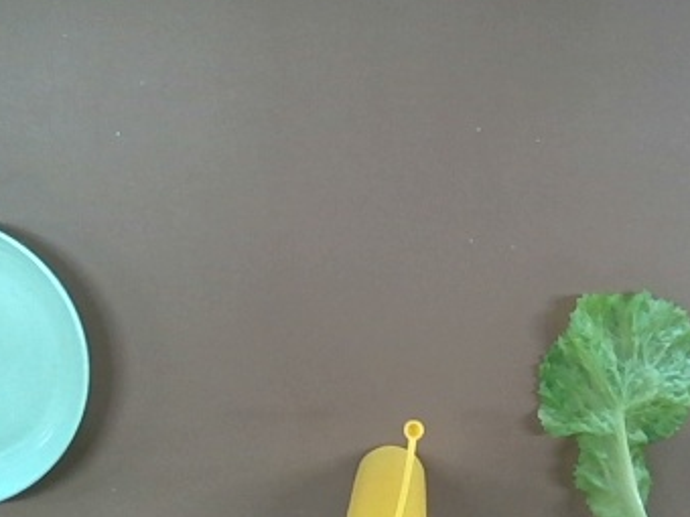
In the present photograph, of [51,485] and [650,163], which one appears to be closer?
[650,163]

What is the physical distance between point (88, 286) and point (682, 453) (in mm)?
427

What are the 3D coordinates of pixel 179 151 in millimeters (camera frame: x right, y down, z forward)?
(-108, -71, 537)

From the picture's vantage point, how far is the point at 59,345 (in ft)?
1.780

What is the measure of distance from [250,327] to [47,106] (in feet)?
0.646

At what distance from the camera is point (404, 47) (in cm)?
51.9

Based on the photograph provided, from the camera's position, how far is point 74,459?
22.05 inches

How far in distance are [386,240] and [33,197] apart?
23.8cm

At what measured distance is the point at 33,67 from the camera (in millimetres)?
540

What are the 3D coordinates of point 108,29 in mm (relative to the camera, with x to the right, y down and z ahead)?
(-152, -149, 534)

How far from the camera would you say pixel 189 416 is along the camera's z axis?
551 mm

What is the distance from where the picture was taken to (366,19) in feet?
1.706

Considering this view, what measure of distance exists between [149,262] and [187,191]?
0.055m

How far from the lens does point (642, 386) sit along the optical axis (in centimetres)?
50.5

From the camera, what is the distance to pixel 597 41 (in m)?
0.508

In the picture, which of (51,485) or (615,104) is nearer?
(615,104)
